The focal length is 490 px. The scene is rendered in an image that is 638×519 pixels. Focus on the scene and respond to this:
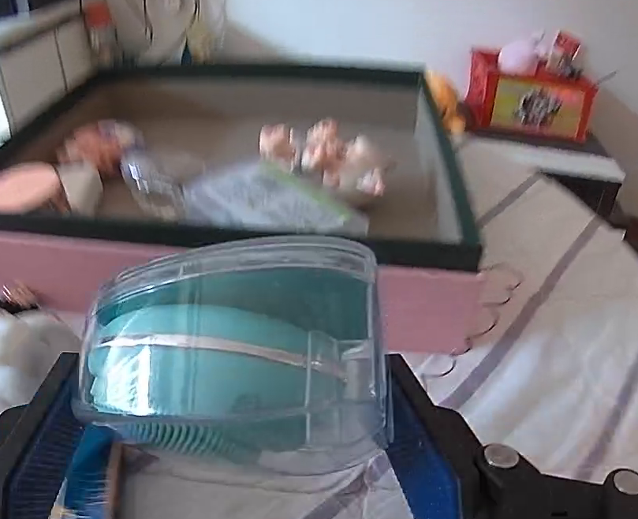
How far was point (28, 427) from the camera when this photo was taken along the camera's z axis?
0.240 ft

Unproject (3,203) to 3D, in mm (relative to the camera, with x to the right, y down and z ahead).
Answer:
(-156, -27, 204)

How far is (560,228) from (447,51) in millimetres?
1153

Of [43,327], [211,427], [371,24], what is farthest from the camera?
[371,24]

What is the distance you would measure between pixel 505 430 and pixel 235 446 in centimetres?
14.3

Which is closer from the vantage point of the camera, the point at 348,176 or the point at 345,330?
the point at 345,330

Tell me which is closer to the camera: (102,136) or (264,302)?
(264,302)

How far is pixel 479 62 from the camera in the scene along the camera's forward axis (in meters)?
1.186

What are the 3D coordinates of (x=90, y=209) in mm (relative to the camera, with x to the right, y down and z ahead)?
(-140, -31, 275)

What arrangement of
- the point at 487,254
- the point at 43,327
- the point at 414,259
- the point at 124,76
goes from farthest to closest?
the point at 124,76 > the point at 487,254 > the point at 414,259 > the point at 43,327

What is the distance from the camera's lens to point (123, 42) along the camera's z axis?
1303 mm

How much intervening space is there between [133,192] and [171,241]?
4.10 inches

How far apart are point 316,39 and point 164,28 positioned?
0.455 m

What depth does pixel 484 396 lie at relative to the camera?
0.641ft

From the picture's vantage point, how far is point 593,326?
224 millimetres

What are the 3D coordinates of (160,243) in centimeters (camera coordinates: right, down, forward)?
(-6.6, -0.7, 19.6)

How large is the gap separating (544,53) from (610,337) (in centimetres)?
119.3

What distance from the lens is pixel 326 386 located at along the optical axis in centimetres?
8.1

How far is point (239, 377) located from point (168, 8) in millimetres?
1447

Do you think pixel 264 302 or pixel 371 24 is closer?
pixel 264 302

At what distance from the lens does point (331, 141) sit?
287 millimetres

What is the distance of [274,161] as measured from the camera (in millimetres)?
276

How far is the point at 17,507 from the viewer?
6.0 centimetres
